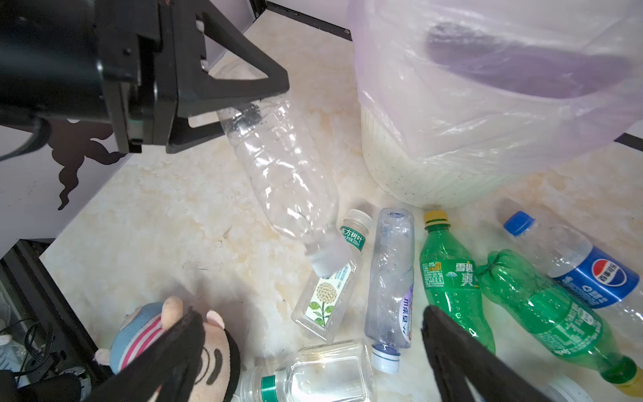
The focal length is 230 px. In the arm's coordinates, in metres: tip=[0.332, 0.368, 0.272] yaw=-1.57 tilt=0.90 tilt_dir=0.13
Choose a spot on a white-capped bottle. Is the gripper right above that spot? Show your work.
White-capped bottle: pixel (322, 305)
Spot straight below the gripper: (335, 306)
Gap right in the picture ≈ -0.015 m
Gap up in the picture ≈ 0.001 m
Picture right, in the arm's axes = (cos(yaw), sin(yaw)) = (cos(-1.57), sin(-1.57)) = (0.001, -1.000)
Picture up, in the arm's axes = (-sin(yaw), cos(yaw)) = (1.000, 0.001)
Move = gap right × picture right + gap up × picture up = -0.015 × (0.001, -1.000) + 0.001 × (1.000, 0.001) = (0.001, 0.015) m
Target = tip + move = (0.332, 0.368) + (0.001, 0.015) = (0.333, 0.383) m
Length of the move = √(0.001² + 0.015²) = 0.015 m
Lined up (within 0.02 m)? 0.015 < 0.02, so yes
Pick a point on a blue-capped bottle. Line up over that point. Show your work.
Blue-capped bottle: pixel (563, 254)
Spot straight below the gripper: (335, 306)
Gap right in the picture ≈ 0.271 m
Gap up in the picture ≈ 0.051 m
Picture right, in the arm's axes = (cos(yaw), sin(yaw)) = (cos(-1.57), sin(-1.57)) = (0.001, -1.000)
Picture up, in the arm's axes = (-sin(yaw), cos(yaw)) = (1.000, 0.001)
Move = gap right × picture right + gap up × picture up = 0.271 × (0.001, -1.000) + 0.051 × (1.000, 0.001) = (0.051, -0.271) m
Target = tip + move = (0.332, 0.368) + (0.051, -0.271) = (0.383, 0.097) m
Length of the move = √(0.051² + (-0.271)²) = 0.276 m
Lined up already (within 0.02 m)? 0.276 ≥ 0.02, so no
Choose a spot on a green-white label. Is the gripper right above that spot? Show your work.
Green-white label: pixel (449, 274)
Spot straight below the gripper: (335, 306)
Gap right in the picture ≈ 0.136 m
Gap up in the picture ≈ 0.031 m
Picture right, in the arm's axes = (cos(yaw), sin(yaw)) = (cos(-1.57), sin(-1.57)) = (0.001, -1.000)
Picture up, in the arm's axes = (-sin(yaw), cos(yaw)) = (1.000, 0.001)
Move = gap right × picture right + gap up × picture up = 0.136 × (0.001, -1.000) + 0.031 × (1.000, 0.001) = (0.031, -0.136) m
Target = tip + move = (0.332, 0.368) + (0.031, -0.136) = (0.363, 0.232) m
Length of the move = √(0.031² + (-0.136)²) = 0.139 m
Lined up (within 0.02 m)? 0.139 ≥ 0.02, so no
